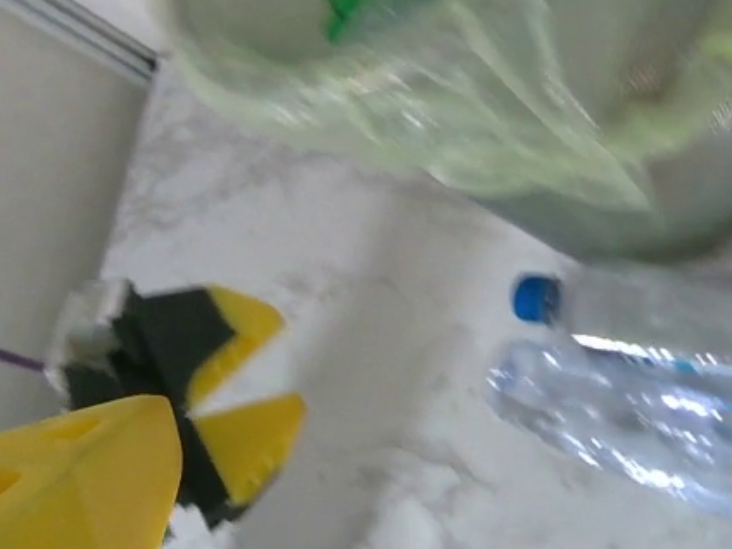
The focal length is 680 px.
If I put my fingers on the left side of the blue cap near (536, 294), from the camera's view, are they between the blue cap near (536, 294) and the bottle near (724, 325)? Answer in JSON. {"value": "no"}
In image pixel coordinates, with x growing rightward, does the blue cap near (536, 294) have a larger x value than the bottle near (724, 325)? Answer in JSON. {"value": "no"}
